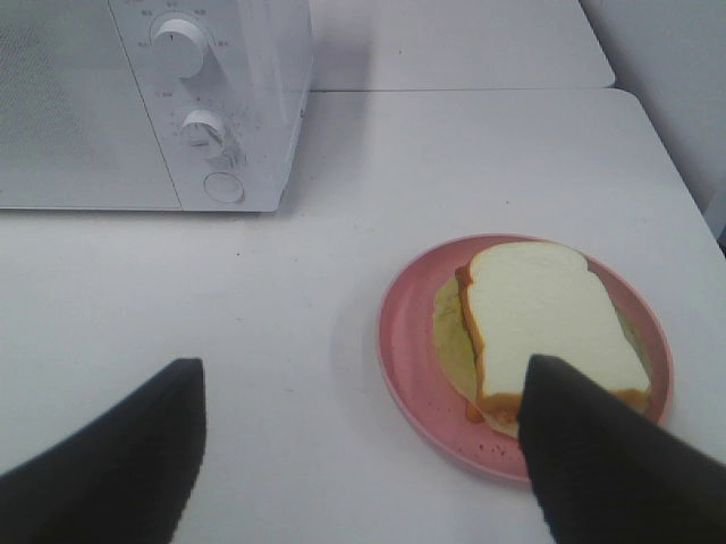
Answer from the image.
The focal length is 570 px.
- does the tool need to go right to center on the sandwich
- yes
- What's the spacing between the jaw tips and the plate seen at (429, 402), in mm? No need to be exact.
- 303 millimetres
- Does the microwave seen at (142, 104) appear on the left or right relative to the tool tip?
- left
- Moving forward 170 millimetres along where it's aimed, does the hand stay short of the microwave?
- yes
